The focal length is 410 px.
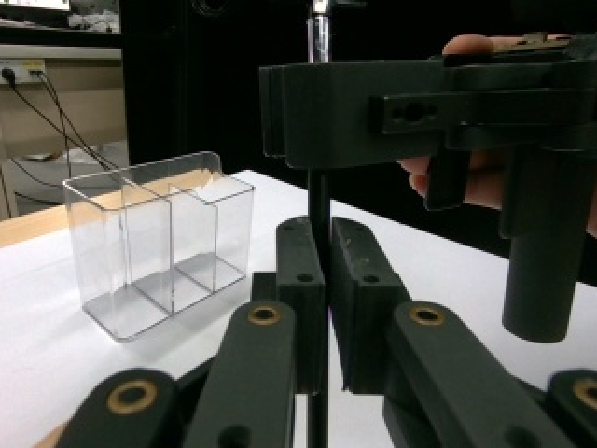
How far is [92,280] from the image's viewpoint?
0.271 m

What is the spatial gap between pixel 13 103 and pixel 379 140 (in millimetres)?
1614

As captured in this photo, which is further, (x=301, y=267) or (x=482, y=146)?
(x=482, y=146)

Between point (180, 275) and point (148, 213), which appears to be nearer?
point (148, 213)

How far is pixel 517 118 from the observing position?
0.307ft

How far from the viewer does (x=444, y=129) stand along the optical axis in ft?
0.321

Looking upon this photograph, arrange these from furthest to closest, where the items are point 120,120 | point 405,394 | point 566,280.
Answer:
point 120,120, point 566,280, point 405,394

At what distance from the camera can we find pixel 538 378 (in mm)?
291

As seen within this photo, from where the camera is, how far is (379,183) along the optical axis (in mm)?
1059

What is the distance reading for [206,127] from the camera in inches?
53.12

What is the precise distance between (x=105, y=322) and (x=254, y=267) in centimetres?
13.9

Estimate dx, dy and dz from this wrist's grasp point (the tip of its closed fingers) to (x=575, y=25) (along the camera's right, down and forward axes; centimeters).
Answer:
(9.3, -7.9, 3.3)

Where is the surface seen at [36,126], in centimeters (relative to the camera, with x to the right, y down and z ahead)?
(-93.0, -34.8, 140.0)

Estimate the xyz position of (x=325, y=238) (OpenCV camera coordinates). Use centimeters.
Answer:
(0.6, 0.3, 9.5)

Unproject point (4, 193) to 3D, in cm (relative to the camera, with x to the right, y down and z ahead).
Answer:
(-105.7, -11.1, 141.5)

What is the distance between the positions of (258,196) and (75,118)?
1296 millimetres

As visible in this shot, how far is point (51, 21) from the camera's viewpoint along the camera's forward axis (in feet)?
5.097

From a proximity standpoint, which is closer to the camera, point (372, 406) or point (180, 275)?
point (372, 406)

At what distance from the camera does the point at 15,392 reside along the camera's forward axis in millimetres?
229

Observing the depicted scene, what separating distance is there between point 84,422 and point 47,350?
26.7 centimetres

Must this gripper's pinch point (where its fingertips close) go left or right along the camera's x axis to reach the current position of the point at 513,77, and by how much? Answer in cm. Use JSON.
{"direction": "right", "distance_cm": 4.5}

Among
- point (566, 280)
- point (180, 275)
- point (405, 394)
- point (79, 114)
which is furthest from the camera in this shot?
point (79, 114)

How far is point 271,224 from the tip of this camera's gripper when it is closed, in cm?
34.9

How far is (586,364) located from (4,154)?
166.2cm

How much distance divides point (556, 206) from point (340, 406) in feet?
0.567

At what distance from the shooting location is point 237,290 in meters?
0.345

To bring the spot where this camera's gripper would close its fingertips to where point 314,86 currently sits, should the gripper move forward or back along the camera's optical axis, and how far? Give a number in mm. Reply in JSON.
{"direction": "back", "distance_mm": 25}
